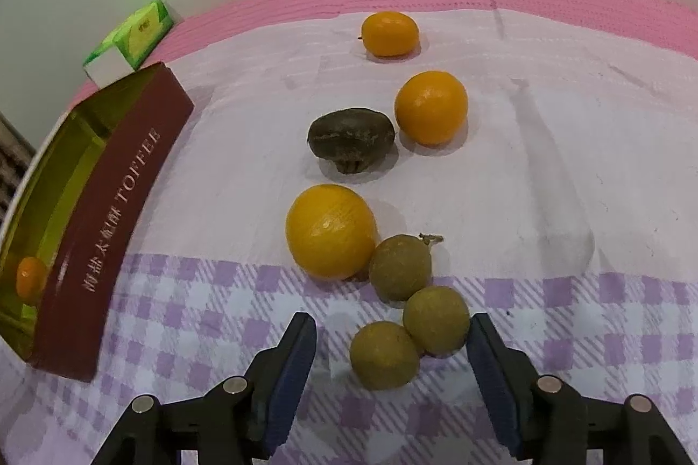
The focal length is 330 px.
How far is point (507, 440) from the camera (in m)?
0.068
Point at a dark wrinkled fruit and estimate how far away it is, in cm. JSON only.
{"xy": [354, 138], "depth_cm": 14.3}
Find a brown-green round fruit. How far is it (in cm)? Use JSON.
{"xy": [435, 312], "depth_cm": 11.2}
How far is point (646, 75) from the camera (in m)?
0.182
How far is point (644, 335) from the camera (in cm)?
10.7
